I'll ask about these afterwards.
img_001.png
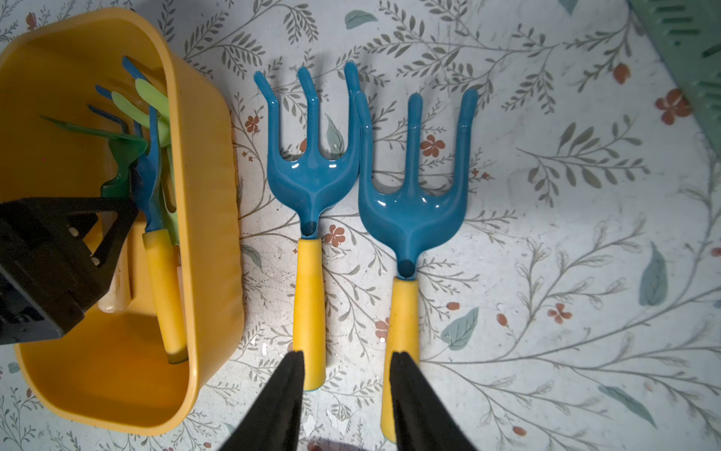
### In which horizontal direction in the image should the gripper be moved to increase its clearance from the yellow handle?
Right

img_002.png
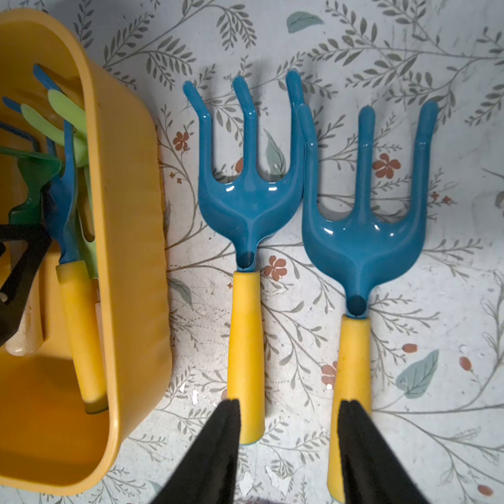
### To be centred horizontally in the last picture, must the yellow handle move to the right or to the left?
Right

